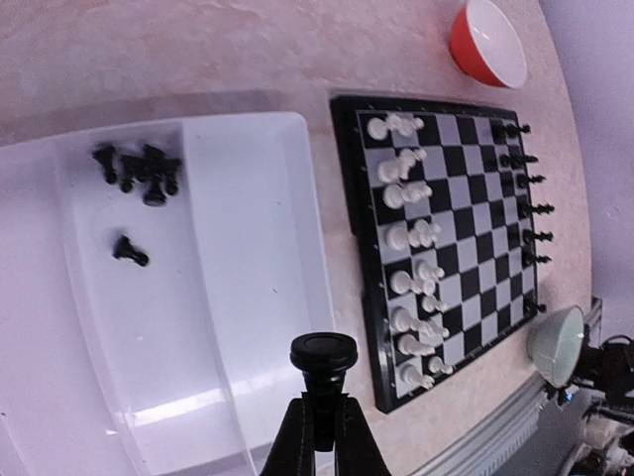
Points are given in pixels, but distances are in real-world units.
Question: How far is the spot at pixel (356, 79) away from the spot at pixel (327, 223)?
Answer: 13.3 centimeters.

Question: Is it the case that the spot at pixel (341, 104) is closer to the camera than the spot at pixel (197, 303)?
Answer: No.

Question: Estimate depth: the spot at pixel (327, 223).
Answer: 27.7 centimeters.

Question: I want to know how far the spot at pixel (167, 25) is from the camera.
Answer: 21.3 centimeters.

